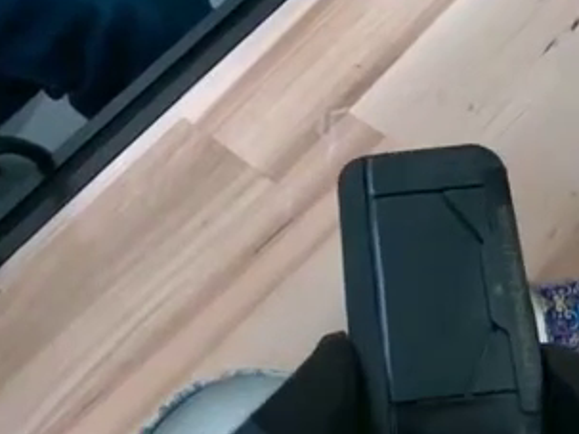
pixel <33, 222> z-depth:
8.8 in
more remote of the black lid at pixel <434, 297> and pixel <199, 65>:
pixel <199, 65>
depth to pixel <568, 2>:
8.9 in
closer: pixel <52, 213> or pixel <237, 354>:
pixel <237, 354>
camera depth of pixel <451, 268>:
3.9 in
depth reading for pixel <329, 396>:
3.1 in
